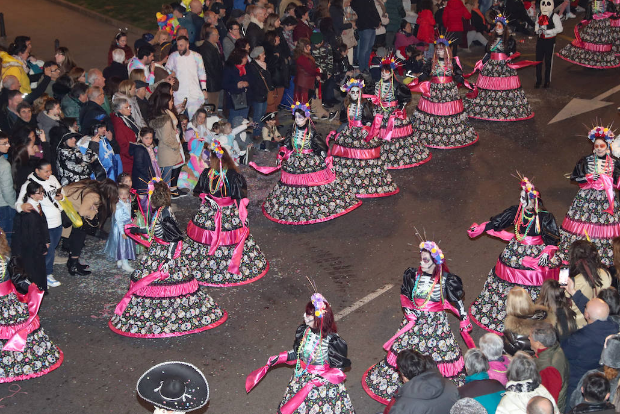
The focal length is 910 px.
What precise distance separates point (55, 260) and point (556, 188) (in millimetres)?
7990

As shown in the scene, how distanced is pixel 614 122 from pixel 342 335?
9477mm

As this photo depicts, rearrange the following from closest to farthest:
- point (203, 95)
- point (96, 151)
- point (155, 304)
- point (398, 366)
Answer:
point (398, 366) < point (155, 304) < point (96, 151) < point (203, 95)

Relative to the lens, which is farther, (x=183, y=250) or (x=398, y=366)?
(x=183, y=250)

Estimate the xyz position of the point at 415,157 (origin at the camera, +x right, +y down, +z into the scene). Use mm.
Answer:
(1854, -866, 15922)

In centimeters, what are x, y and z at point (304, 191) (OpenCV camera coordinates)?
(-9, -23, 1362)

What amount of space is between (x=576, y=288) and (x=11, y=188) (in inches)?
284

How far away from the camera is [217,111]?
17.3 meters

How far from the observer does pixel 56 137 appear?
503 inches

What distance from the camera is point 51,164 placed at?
13037 mm

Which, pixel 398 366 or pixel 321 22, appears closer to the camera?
pixel 398 366

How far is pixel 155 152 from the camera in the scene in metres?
13.9

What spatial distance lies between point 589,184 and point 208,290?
5119 millimetres

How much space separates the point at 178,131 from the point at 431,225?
165 inches

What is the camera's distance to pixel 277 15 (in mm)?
17039

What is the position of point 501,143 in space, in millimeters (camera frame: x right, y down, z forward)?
(3563, -1175, 16852)

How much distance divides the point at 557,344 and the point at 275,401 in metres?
3.14

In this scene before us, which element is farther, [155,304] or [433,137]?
[433,137]

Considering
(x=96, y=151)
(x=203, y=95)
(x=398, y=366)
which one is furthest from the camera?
(x=203, y=95)

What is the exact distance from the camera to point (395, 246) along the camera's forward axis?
13090mm

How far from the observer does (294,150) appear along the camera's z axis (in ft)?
44.2

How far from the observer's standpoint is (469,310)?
11.4 meters

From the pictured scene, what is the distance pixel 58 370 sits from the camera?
10206mm
